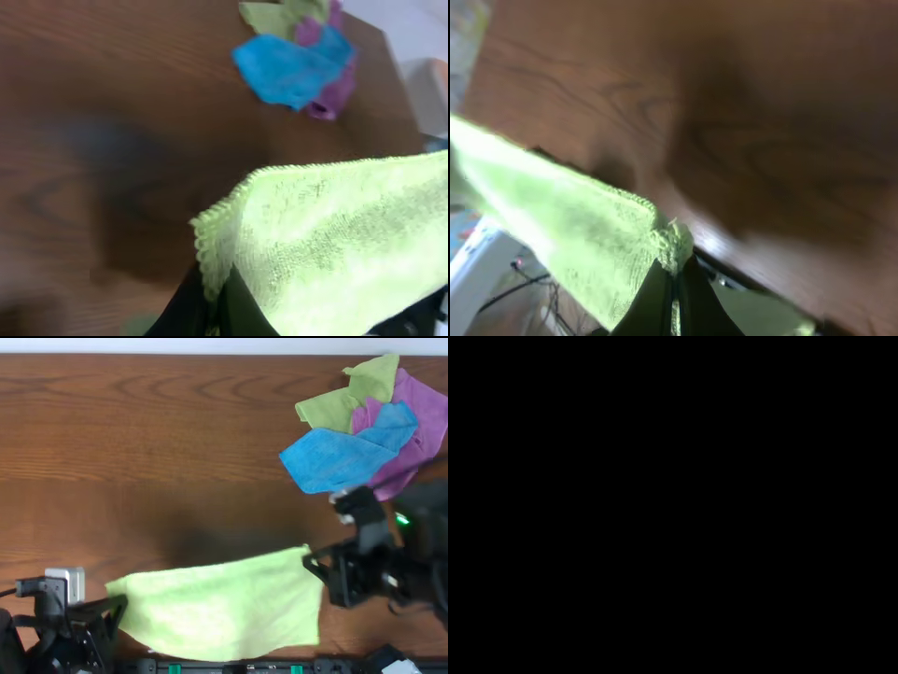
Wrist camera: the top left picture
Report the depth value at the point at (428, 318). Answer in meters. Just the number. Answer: 0.401
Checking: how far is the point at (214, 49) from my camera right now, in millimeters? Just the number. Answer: 565
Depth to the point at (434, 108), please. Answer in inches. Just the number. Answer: 45.3
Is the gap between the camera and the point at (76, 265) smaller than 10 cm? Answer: no
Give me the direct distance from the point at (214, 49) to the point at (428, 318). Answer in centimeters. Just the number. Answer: 53.0
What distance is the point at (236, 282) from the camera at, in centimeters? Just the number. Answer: 7.6
